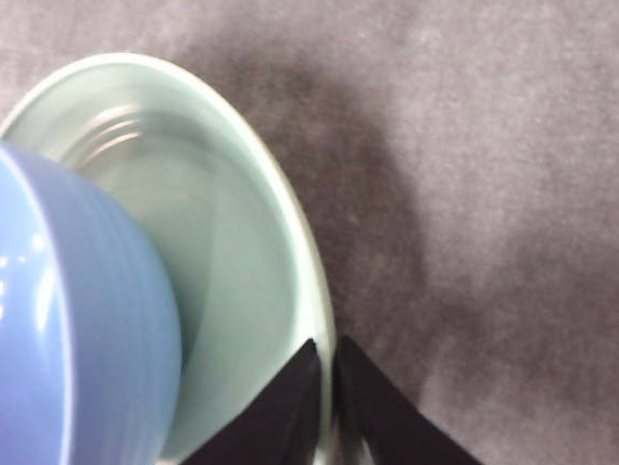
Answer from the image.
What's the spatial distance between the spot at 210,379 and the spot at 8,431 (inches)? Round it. Around 3 inches
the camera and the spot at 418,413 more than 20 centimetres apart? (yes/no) No
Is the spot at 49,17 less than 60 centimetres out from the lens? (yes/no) Yes
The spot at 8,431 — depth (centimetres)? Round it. Around 18 centimetres
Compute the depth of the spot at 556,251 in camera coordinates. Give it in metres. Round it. Around 0.12 metres
